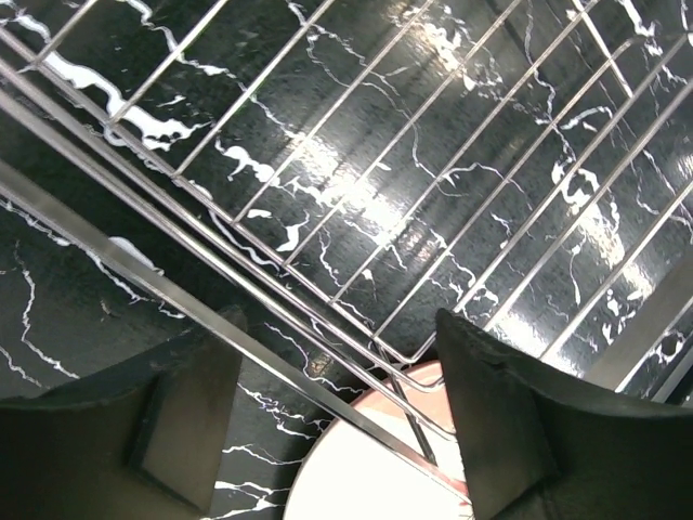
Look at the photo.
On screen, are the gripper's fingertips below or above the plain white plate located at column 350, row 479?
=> above
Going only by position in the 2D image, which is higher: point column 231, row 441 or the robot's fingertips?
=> the robot's fingertips
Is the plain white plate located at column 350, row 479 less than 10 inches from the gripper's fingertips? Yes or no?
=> yes
